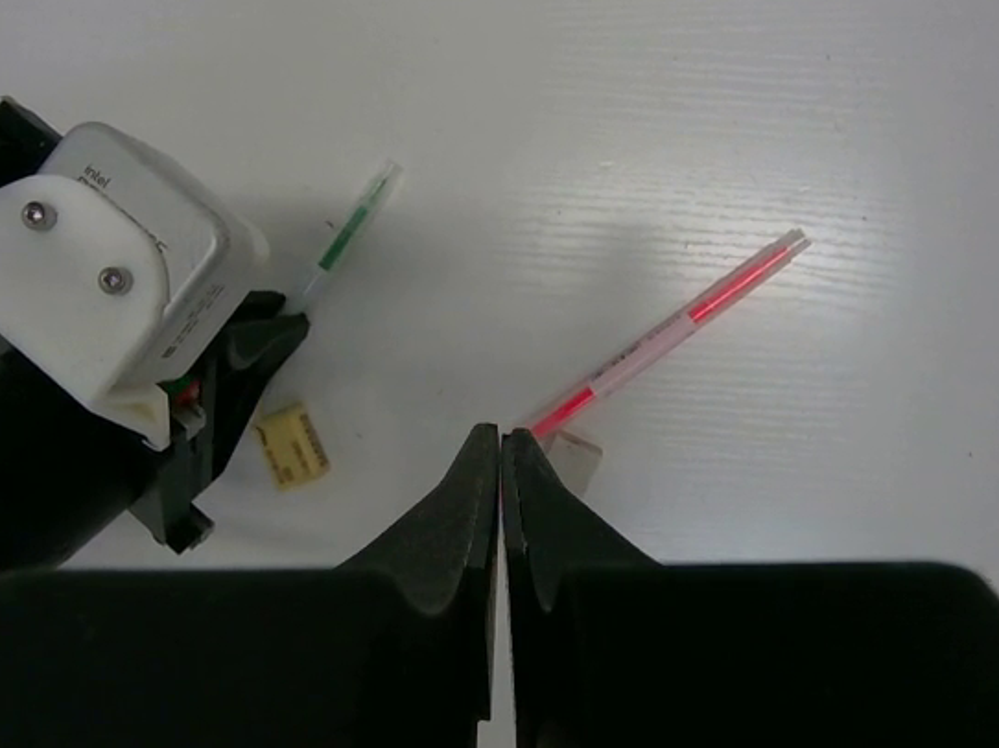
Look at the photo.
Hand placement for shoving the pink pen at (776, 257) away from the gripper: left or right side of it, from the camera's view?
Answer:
left
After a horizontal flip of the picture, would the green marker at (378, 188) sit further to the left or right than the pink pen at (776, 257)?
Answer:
right
